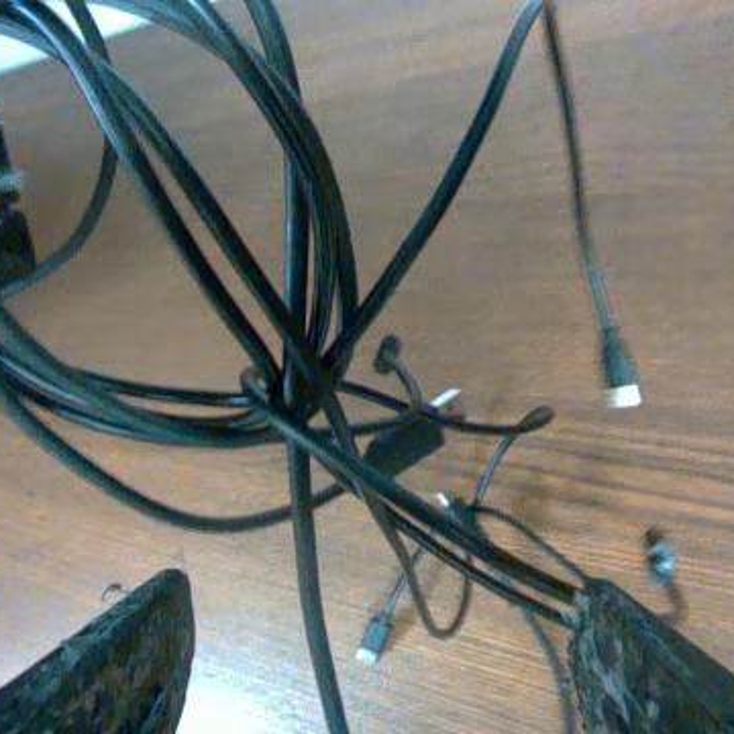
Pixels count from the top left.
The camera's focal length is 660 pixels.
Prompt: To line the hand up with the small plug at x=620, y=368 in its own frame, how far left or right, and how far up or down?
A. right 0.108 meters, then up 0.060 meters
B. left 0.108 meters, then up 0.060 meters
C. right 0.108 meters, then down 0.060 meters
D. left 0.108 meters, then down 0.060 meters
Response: C

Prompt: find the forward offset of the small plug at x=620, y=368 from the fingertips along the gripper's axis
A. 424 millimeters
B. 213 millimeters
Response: B

